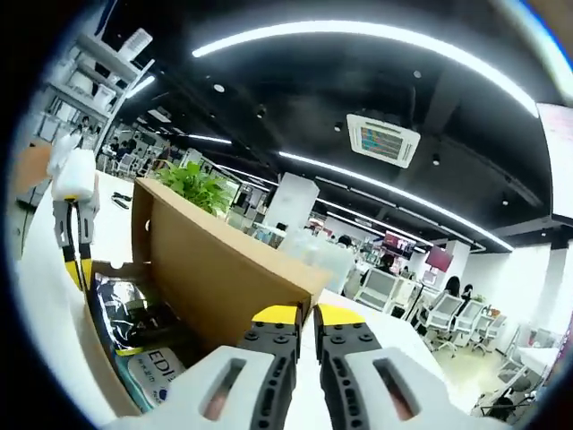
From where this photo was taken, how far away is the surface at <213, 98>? 279.3 centimeters.
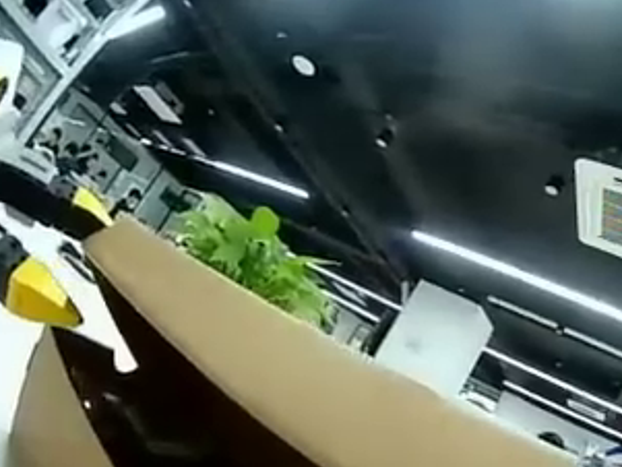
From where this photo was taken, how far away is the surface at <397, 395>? 11.4 centimeters.
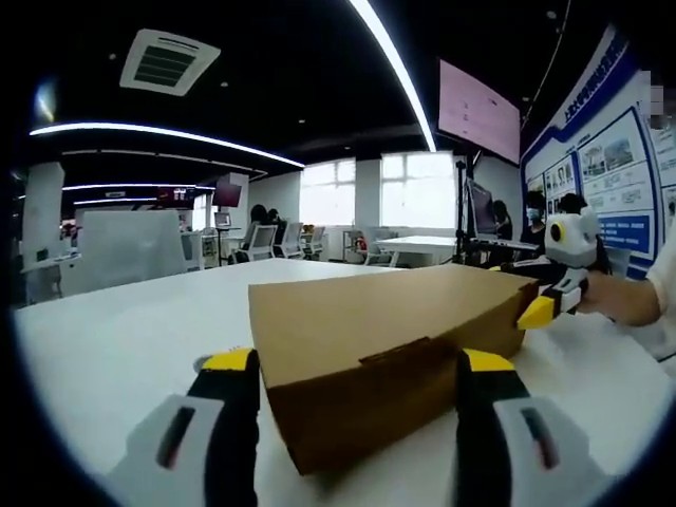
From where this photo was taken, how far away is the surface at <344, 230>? 527.1 centimeters.
